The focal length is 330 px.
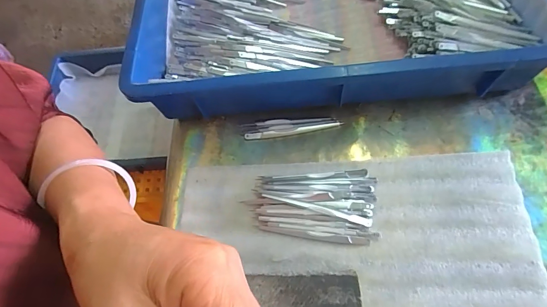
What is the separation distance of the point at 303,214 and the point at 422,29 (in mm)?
238

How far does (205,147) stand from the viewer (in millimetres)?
367

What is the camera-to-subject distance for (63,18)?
1.363 meters

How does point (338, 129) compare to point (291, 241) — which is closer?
point (291, 241)

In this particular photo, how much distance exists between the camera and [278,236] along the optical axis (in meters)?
0.313

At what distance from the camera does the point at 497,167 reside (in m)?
0.319

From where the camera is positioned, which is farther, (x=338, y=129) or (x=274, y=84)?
(x=338, y=129)

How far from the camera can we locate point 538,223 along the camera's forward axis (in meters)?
0.298

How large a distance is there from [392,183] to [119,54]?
0.657 m

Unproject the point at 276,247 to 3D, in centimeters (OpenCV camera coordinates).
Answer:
(0.3, 8.9, 31.0)

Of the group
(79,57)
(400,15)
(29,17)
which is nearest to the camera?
(400,15)

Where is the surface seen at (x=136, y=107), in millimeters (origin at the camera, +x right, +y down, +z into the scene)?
(-317, -107, 765)

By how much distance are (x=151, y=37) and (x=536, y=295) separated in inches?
18.44

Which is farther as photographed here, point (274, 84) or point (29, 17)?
point (29, 17)

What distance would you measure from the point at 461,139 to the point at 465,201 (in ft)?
0.225

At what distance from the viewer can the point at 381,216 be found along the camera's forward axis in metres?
0.311

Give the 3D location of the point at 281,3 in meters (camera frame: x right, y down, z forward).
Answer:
(0.011, -0.196, 0.433)

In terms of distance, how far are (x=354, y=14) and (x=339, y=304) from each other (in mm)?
341

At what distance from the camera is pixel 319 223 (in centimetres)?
30.9

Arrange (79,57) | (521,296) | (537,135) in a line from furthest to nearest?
(79,57), (537,135), (521,296)

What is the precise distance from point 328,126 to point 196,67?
6.61 inches

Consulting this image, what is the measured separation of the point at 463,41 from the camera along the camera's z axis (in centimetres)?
32.4

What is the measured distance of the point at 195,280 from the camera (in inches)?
5.64
